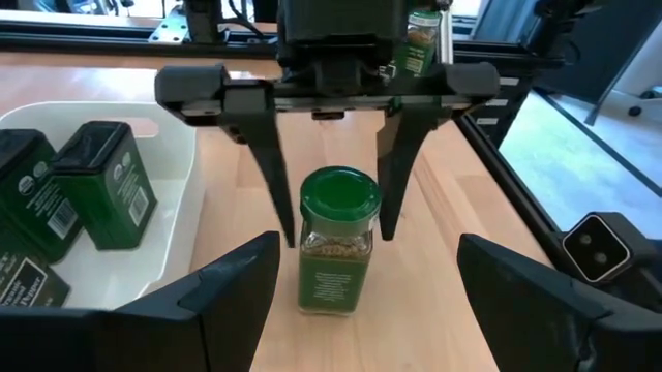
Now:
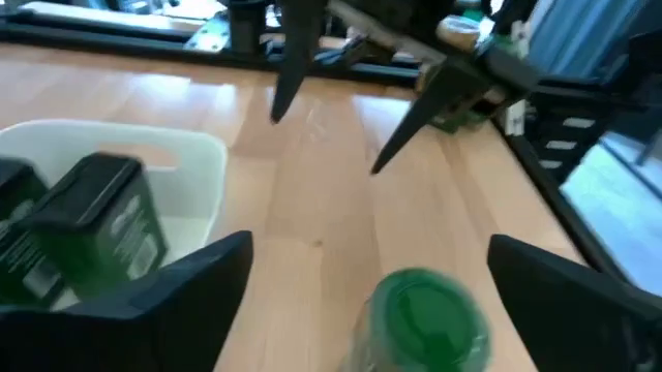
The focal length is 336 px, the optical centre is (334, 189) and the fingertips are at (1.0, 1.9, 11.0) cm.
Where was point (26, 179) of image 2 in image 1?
[39, 144]
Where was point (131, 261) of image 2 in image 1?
[130, 204]
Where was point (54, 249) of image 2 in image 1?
[72, 191]
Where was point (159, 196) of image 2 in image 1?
[144, 158]
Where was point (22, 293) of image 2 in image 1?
[47, 234]
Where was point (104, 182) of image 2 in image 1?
[104, 139]
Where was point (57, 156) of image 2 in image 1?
[57, 129]
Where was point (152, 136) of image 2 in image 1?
[134, 110]
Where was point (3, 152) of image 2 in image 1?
[15, 126]
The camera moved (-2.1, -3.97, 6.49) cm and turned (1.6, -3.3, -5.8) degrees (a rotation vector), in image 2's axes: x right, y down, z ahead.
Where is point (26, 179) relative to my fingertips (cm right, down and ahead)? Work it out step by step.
In image 1: (39, 144)
Lens distortion: small
With the camera's turn undone = (39, 144) rotated by (-1.6, 3.3, 5.8) degrees = (78, 128)
Shift in x = 78 - 26 = 52 px
Pixels from centre = 78 - 334 = -256 px
Depth = (focal length * move right - pixels from centre * move ahead) / shift = (336 * (-2.1) - (-256) * 6.49) / 52 = (-705.6 - (-1661.44)) / 52 = 955.84 / 52 = 18.4 cm
Right of the camera: about -17.1 cm
Down from the camera: about -0.6 cm
From the fingertips = (right, down, depth) - fingertips = (-17.1, -0.6, 18.4) - (1.0, 1.9, 11.0) = (-18.1, -2.5, 7.4) cm
Is that point where the fingertips would close? no
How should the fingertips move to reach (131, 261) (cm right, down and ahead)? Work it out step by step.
In image 1: (130, 204)
Lens distortion: small
With the camera's turn undone = (130, 204) rotated by (-1.6, 3.3, 5.8) degrees = (155, 194)
Shift in y = 194 - 261 = -67 px
Pixels from centre = 194 - 189 = 5 px
Depth = (focal length * move down - pixels from centre * move ahead) / shift = (336 * (-3.97) - 5 * 6.49) / (-67) = (-1333.92 - 32.45) / (-67) = -1366.37 / (-67) = 20.4 cm
Right of the camera = (x - centre x) * depth / focal length = (131 - 334) * 20.4 / 336 = -12.3 cm
Down from the camera = (y - centre y) * depth / focal length = (261 - 189) * 20.4 / 336 = 4.4 cm
From the fingertips = (right, down, depth) - fingertips = (-12.3, 4.4, 20.4) - (1.0, 1.9, 11.0) = (-13.3, 2.5, 9.4) cm
Is that point where the fingertips would close? no
